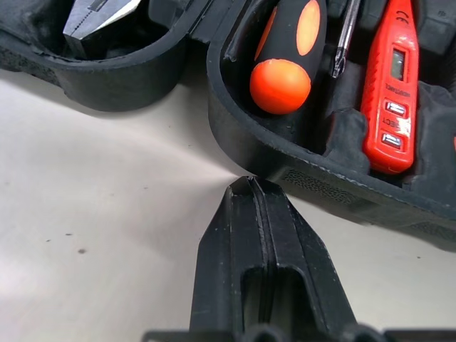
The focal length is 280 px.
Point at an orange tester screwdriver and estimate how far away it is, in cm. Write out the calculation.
Pixel: (388, 85)
Opposite edges: (364, 85), (417, 88)
Apparent size = √((417 − 364)² + (88 − 85)²) = 53 px
Real size ≈ 1.9 cm
Depth = focal length × real size / apparent size = 280 × 1.9 / 53 = 10.0 cm
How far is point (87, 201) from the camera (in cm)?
9.2
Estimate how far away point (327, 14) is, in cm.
11.7
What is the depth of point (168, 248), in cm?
9.0
